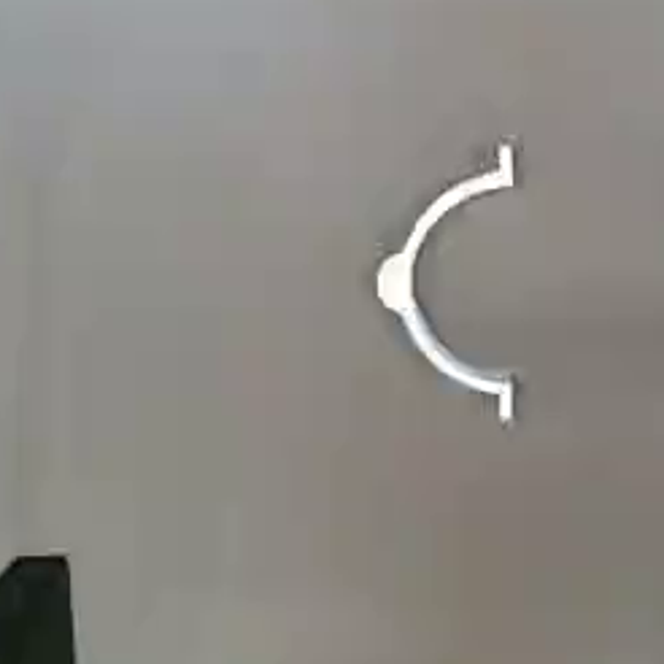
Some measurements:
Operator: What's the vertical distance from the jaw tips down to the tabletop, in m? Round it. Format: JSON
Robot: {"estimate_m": 0.43}
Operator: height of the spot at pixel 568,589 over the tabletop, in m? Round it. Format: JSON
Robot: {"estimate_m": 0.00}
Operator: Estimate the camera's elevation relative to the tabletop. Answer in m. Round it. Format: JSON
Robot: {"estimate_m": 0.58}
